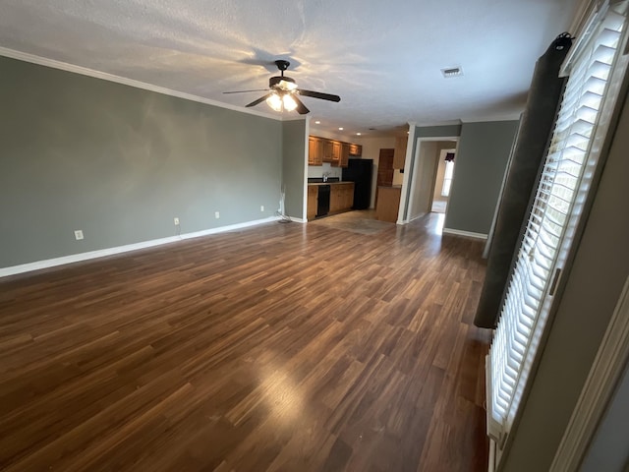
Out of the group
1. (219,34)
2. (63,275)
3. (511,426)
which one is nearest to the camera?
(511,426)

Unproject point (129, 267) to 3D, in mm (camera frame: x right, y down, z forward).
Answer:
(-2457, 424, 3307)

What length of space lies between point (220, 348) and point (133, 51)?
3.03 m

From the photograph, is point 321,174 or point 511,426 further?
point 321,174

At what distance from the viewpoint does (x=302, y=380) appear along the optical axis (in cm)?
167

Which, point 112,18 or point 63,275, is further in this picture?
point 63,275

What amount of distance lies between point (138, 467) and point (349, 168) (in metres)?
8.40

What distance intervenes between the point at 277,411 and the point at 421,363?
1083 millimetres

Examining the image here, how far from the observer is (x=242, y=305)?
251 cm

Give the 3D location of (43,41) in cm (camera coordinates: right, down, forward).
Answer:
(-260, -186, 239)

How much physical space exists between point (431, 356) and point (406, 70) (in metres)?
2.81

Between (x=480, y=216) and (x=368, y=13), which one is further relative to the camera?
(x=480, y=216)

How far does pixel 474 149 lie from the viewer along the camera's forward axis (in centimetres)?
506

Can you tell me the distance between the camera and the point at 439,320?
2.37 metres

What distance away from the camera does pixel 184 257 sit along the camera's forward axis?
375 centimetres

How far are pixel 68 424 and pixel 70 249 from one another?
291 cm

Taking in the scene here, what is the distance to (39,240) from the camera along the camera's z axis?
310 centimetres

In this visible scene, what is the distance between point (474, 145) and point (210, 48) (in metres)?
5.00

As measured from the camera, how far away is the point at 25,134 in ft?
9.30

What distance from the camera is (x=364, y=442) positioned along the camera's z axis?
1.30m

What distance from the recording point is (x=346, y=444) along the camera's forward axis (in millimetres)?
1285

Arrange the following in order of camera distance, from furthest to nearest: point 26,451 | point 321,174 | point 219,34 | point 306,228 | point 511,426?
point 321,174, point 306,228, point 219,34, point 26,451, point 511,426

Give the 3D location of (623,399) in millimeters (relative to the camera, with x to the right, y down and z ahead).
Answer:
(743, 393, 599)
